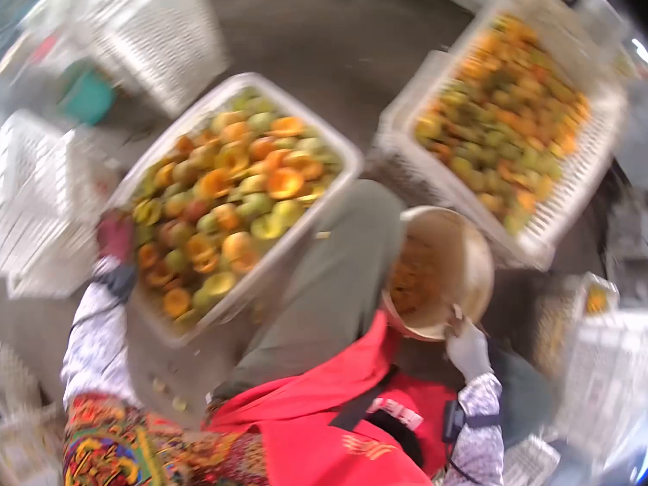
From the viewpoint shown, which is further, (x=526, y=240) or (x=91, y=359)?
(x=526, y=240)

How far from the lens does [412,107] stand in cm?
46.6

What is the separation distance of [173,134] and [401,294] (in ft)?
2.311

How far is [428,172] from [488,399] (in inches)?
16.81

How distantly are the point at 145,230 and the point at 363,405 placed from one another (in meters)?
0.503

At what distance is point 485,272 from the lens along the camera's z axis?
0.482 meters

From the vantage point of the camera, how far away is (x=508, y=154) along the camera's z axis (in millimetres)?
413

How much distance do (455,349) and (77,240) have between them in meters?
0.893

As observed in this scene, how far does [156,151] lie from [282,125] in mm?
285

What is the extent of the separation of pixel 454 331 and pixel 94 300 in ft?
1.937

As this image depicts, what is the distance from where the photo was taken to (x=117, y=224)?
39.9 centimetres

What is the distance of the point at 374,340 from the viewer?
1.198 feet

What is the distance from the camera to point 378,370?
1.226ft

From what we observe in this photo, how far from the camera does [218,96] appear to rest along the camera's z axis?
491 mm

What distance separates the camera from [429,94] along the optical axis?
441mm

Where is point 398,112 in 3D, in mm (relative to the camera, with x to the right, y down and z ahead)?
(158, -270, 490)

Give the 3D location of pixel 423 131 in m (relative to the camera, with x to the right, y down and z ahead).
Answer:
(0.196, -0.216, 0.459)

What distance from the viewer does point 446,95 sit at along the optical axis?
0.428 meters

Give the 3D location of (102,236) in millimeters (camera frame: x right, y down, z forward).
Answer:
(-419, -16, 375)
